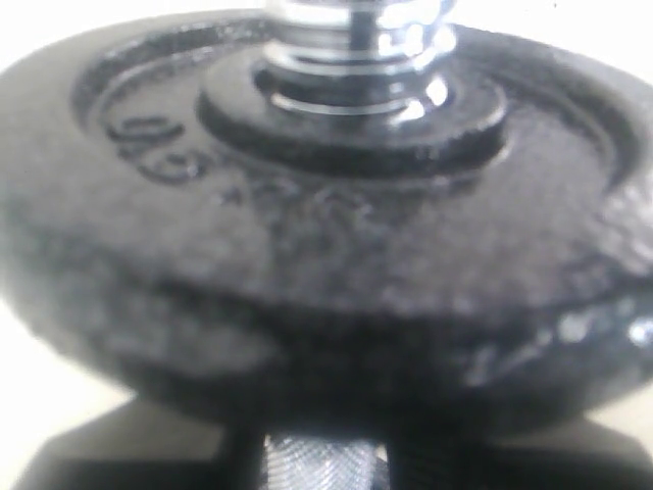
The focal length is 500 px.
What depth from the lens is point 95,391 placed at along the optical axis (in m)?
0.216

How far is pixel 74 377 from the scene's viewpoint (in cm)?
21.4

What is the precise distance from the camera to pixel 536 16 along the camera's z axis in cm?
23.4

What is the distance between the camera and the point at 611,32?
0.234 m

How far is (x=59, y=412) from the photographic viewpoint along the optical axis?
0.705 ft

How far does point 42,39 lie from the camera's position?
0.745 ft

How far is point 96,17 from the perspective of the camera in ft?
0.749

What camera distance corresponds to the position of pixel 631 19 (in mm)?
235

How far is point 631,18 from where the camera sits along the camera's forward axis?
23.5 centimetres
